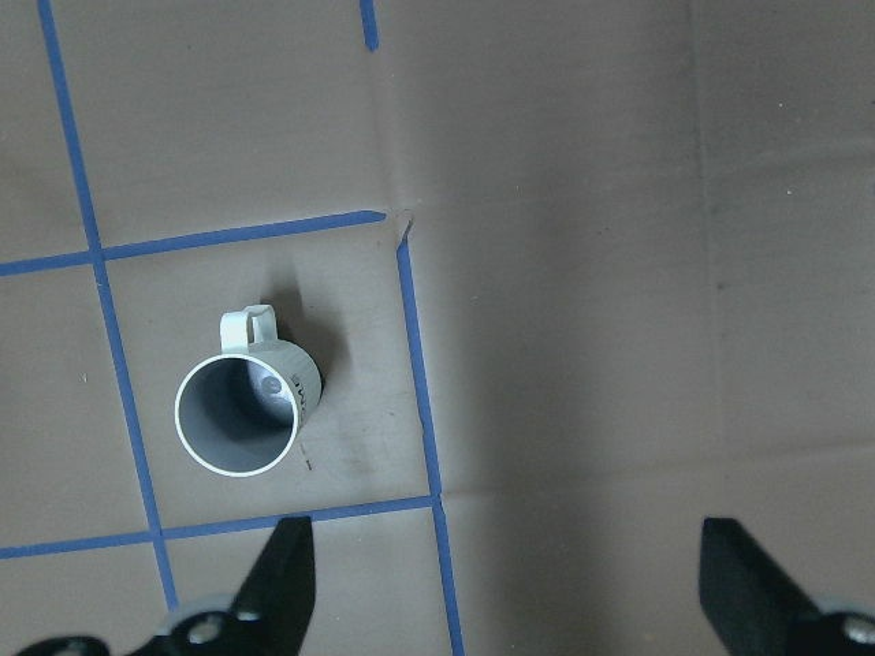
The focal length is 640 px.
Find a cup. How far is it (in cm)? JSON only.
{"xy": [244, 403], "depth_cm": 51.8}
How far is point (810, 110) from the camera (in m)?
0.481
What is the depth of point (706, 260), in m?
0.499
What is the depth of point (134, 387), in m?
0.519
